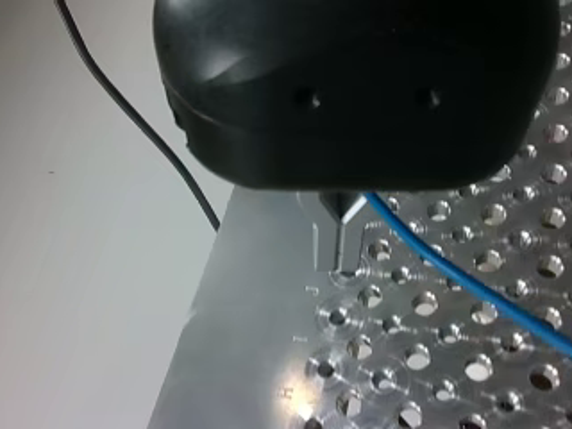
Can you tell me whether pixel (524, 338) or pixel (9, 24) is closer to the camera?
The nearer one is pixel (524, 338).

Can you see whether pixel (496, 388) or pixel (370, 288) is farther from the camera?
Pixel (370, 288), I'd say.

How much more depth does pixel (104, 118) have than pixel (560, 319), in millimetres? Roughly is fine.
Around 1182 mm deeper.

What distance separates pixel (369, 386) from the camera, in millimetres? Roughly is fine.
186 mm, roughly.

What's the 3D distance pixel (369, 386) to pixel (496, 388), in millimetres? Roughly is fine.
They're about 41 mm apart.

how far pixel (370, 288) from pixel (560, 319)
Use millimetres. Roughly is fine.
Approximately 65 mm.

